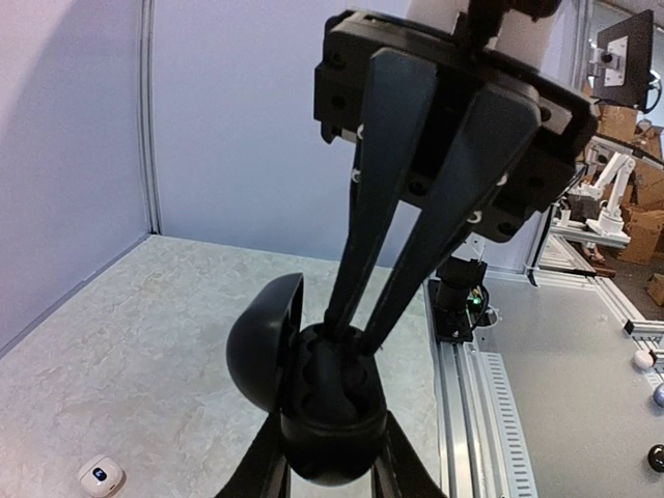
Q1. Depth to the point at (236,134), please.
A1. About 80.1 centimetres.

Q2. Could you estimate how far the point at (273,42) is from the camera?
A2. About 69.6 centimetres.

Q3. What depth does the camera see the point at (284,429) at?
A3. About 6.8 centimetres.

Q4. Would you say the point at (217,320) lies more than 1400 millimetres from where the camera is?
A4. No.

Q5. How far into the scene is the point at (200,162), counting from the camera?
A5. About 84.4 centimetres.

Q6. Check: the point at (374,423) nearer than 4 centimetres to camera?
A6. No.

